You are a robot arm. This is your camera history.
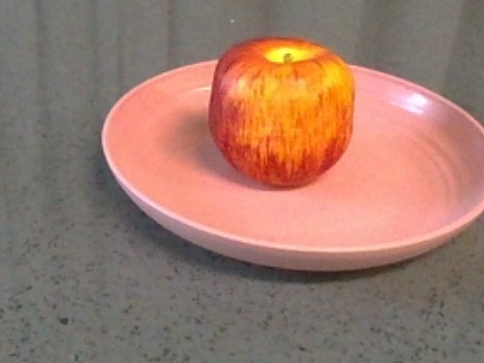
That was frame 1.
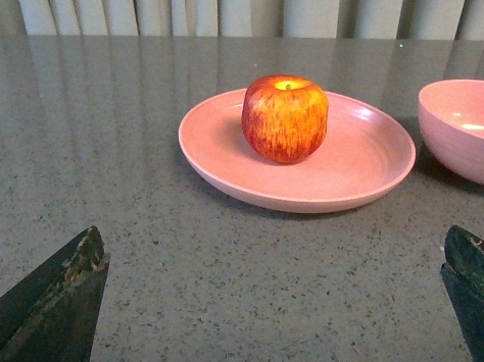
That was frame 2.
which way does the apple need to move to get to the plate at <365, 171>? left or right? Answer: right
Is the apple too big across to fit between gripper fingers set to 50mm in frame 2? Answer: yes
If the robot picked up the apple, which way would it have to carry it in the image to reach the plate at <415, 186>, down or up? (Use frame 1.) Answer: down
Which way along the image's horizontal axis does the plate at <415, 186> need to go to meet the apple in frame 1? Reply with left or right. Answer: left
